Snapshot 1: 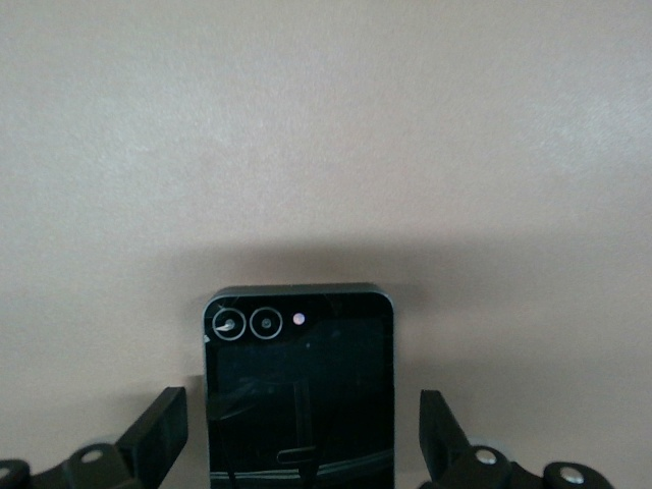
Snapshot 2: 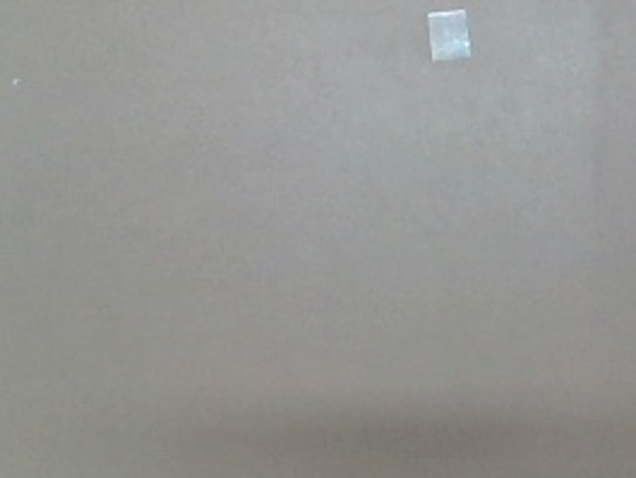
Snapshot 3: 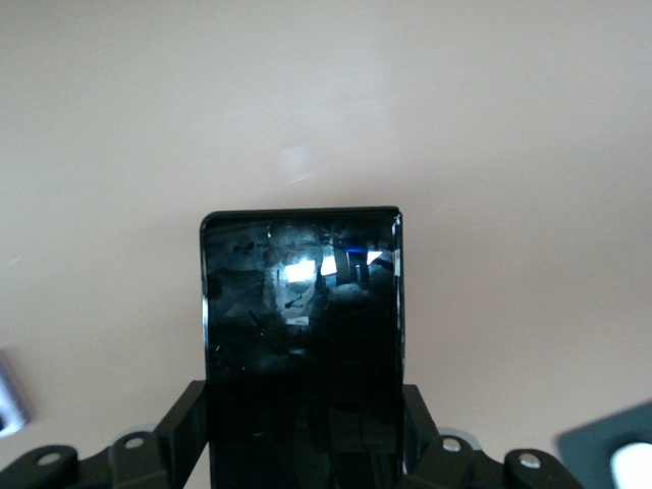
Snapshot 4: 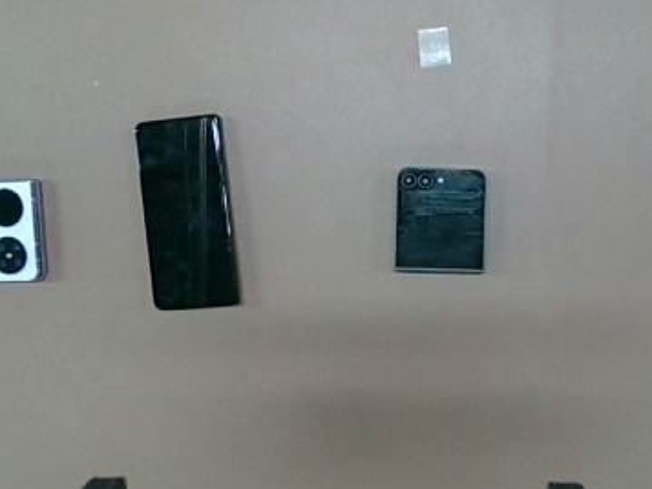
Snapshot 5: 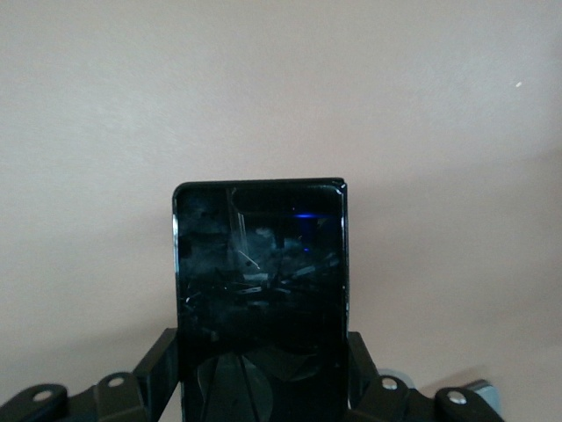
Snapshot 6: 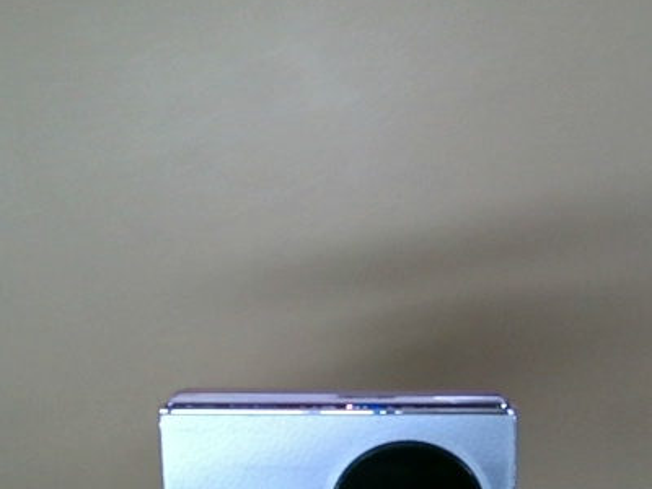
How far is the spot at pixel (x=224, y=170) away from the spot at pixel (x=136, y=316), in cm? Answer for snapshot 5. 14.3
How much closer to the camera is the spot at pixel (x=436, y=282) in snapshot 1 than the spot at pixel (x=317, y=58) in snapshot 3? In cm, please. 17.5
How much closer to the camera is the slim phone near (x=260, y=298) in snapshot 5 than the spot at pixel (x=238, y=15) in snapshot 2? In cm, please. 46.4
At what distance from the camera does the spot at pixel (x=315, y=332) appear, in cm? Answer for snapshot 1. 14.0
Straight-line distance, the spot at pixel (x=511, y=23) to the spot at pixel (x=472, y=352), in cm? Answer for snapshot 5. 32.6
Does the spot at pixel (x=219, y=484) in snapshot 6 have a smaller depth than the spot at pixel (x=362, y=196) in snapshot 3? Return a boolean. true
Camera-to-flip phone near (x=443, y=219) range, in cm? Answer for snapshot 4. 56.0
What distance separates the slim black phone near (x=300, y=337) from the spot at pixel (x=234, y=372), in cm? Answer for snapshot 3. 2.6
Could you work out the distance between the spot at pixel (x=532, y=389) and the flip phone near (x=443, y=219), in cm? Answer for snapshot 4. 15.8
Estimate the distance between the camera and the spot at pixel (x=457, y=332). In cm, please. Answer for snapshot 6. 39.8
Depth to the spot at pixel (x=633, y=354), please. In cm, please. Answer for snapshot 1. 17.3
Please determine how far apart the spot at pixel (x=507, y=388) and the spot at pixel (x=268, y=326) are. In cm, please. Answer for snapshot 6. 16.2
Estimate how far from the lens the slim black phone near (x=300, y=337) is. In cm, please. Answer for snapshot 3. 13.2
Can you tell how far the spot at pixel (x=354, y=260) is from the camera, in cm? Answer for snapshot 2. 59.1
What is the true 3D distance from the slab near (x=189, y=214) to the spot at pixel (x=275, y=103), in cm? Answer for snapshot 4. 11.4
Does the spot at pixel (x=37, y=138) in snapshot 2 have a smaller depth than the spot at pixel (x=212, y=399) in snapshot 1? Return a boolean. false
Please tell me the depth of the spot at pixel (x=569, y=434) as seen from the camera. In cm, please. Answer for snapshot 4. 56.9
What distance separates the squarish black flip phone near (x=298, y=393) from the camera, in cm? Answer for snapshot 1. 14.1
